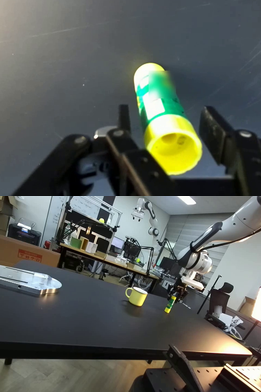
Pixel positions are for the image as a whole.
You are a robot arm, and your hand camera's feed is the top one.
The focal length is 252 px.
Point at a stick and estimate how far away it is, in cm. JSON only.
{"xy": [166, 124], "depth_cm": 13.8}
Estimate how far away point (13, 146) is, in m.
0.274
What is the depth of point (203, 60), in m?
0.234
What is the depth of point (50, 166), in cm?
9.9
